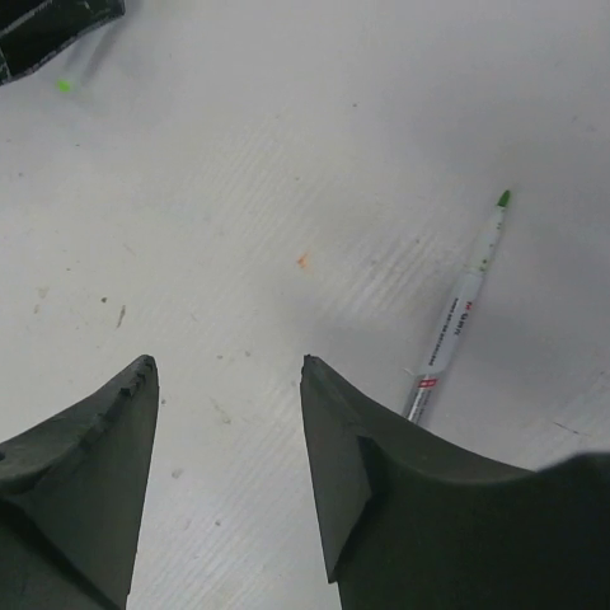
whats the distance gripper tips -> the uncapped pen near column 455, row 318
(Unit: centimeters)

11.7

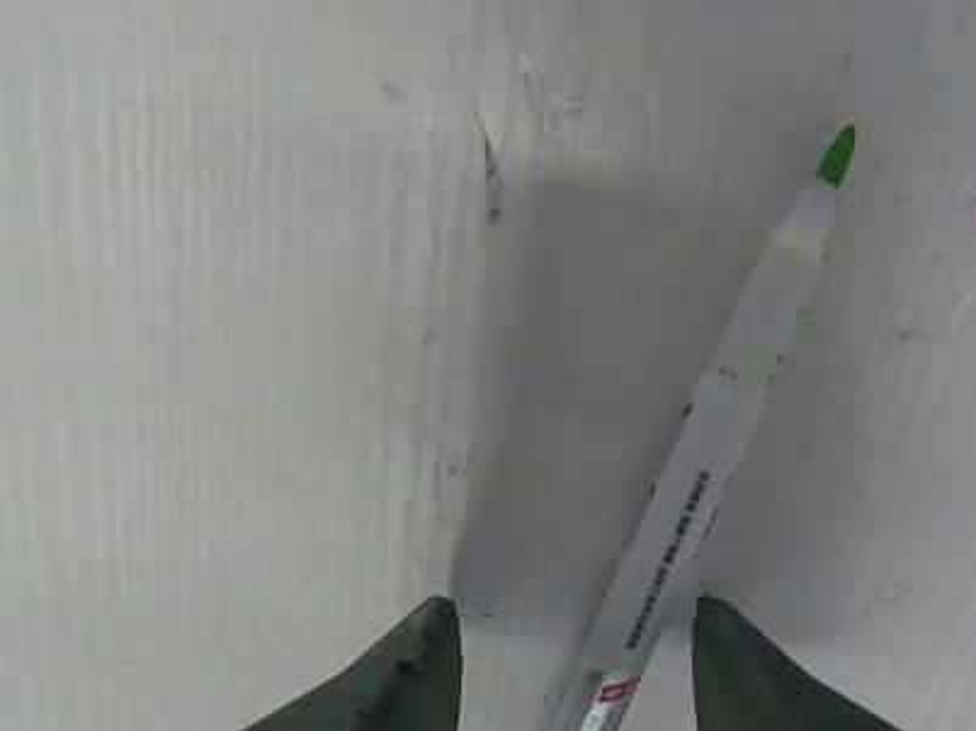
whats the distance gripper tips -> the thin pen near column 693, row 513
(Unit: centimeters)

2.5

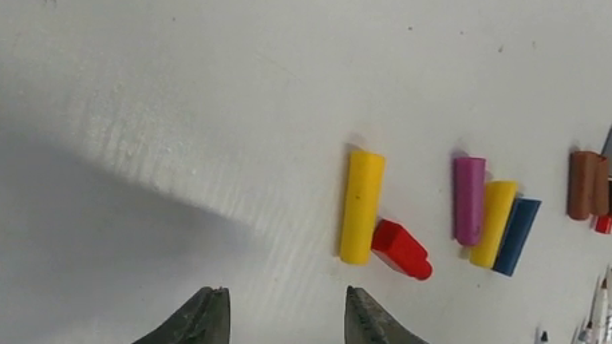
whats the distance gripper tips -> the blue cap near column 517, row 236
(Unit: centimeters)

16.3

